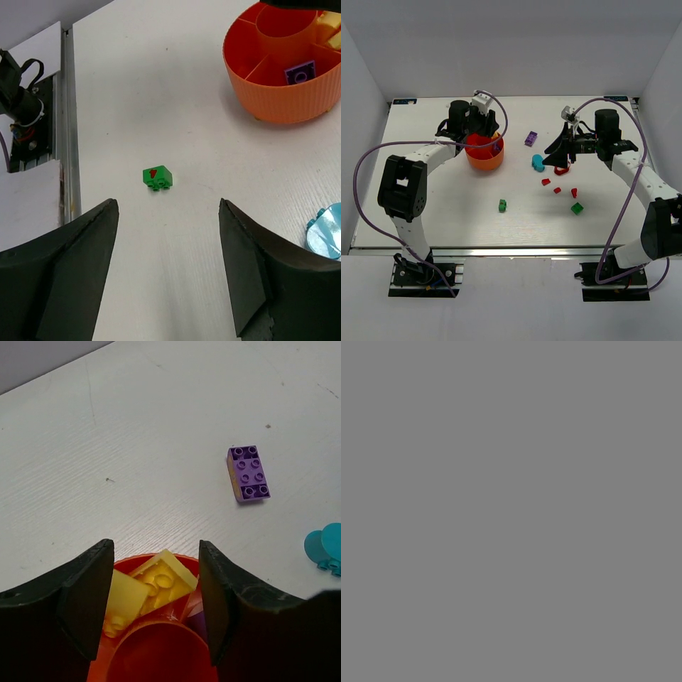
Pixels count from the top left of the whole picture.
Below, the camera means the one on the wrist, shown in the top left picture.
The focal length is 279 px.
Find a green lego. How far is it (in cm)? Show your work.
Pixel: (157, 177)
Edge pixels: (143, 180), (172, 176)
Apparent size = sqrt((172 - 143)^2 + (180 - 176)^2) = 29 px
Physical size: about 4.3 cm
Depth = focal length * physical size / apparent size = 279 * 4.3 / 29 = 41.4 cm
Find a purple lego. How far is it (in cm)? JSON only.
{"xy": [300, 74], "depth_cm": 30.8}
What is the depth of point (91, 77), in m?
0.57
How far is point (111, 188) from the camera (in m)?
0.44
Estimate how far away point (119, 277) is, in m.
0.37
